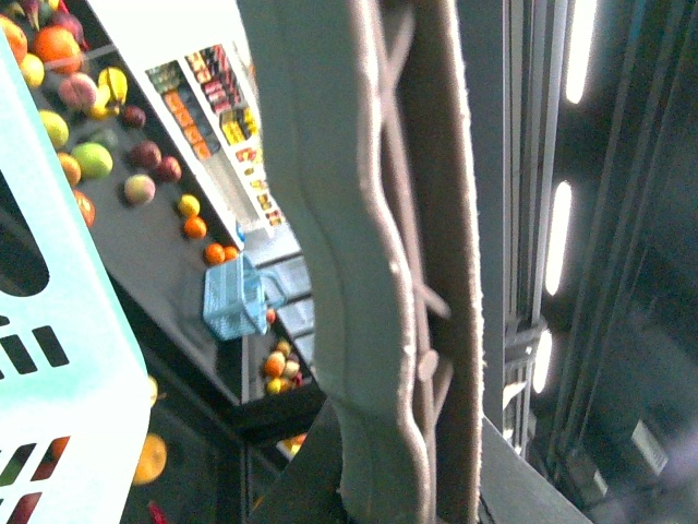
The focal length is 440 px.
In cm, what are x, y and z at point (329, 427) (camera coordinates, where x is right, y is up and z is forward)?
(-0.3, -2.8, 7.4)

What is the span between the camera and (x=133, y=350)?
0.246 meters

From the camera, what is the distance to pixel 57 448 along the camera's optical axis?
0.228 metres

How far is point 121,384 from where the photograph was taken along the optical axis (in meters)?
0.243

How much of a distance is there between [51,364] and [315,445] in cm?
22.9

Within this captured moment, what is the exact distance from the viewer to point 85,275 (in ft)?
0.725

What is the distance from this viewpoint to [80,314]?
0.751ft

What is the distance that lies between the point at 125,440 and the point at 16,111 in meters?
0.169

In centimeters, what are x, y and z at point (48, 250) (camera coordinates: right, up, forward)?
(-14.7, 0.8, 21.1)

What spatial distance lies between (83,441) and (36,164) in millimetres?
144

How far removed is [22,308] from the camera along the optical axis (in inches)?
8.84

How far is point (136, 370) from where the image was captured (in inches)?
9.70

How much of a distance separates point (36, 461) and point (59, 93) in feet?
3.396

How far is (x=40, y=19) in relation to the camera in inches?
37.37

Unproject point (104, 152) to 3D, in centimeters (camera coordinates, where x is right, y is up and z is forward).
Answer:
(-56.2, 26.3, 99.3)

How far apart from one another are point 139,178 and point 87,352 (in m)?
1.070

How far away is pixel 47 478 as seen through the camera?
0.217 metres
